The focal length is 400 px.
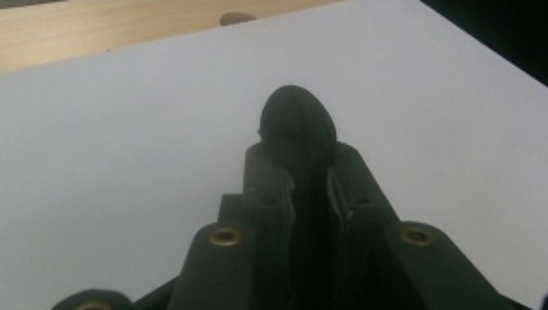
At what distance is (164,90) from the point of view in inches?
10.86

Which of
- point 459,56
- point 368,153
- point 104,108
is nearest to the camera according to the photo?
point 104,108

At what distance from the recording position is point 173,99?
0.273m

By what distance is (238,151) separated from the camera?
260mm

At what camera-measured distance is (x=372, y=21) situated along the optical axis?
0.437 m

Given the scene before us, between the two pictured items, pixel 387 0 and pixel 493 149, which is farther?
pixel 387 0

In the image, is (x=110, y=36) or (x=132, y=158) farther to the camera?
(x=110, y=36)

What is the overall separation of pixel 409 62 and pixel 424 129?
0.319 ft

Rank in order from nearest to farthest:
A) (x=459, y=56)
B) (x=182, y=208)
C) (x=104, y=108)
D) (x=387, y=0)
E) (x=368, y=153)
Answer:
(x=182, y=208) → (x=104, y=108) → (x=368, y=153) → (x=459, y=56) → (x=387, y=0)

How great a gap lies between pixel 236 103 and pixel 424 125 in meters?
0.159

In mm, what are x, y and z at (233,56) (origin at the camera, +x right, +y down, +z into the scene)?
(-33, -80, 324)

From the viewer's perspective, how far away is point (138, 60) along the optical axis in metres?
0.288

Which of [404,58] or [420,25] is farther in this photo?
[420,25]

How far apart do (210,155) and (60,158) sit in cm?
8.5

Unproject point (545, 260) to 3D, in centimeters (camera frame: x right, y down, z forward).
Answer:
(18.2, 7.1, 27.6)

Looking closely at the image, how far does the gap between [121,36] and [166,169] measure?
0.165 m

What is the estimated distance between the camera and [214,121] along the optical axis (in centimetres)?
27.1

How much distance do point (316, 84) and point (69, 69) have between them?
0.185m

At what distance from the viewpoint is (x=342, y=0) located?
0.499m

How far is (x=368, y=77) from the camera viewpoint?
361mm

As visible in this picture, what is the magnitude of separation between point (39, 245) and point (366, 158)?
20.9 centimetres

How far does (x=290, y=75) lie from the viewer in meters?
0.330

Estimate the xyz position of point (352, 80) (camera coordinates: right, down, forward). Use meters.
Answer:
(0.067, -0.064, 0.351)
